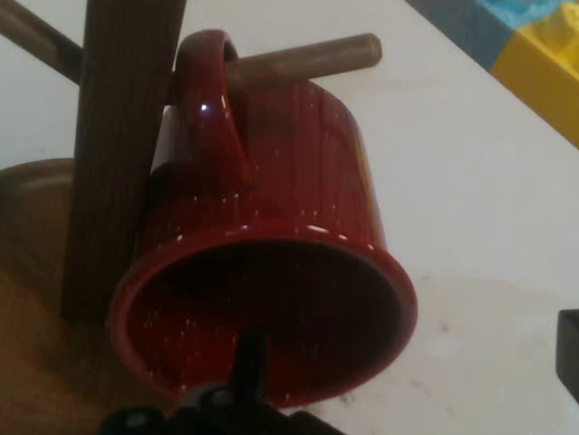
Q: Could you check if the surface at 503,201 is closer to the camera than 250 mm?
A: no
Q: Which is farther out, the surface at 353,390 or the surface at 468,162?
A: the surface at 468,162
Q: What distance is the surface at 122,157 from the camera at? A rough figure will do.
A: 204 mm
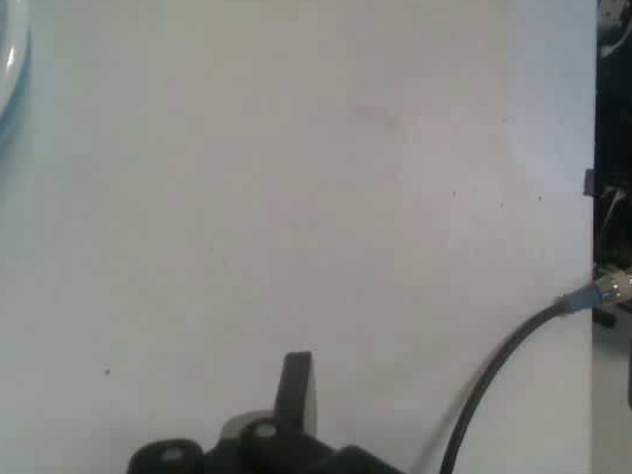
Q: Could you check if the surface at 155,59 is closer to the camera than 140 mm?
A: no
Q: What distance is the surface at 541,441 from the camera at? A rough figure will do.
A: 326 mm
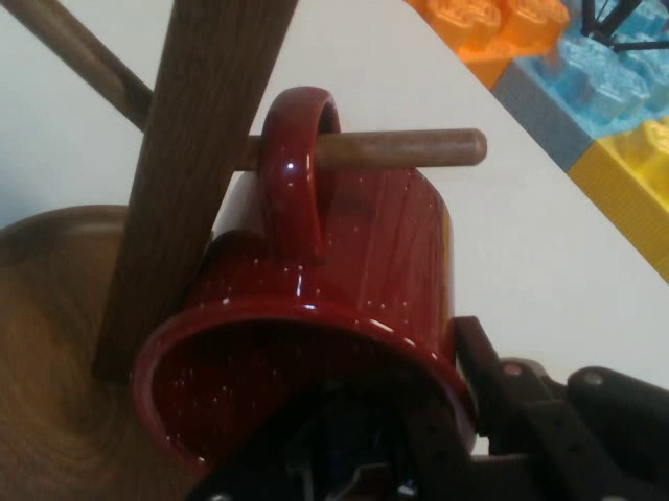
Q: Could you check if the surface at 622,61 is closer to the camera than 1300 mm?
A: yes
Q: What distance is the surface at 64,150 from the camera at? A rough figure will do.
A: 327 mm
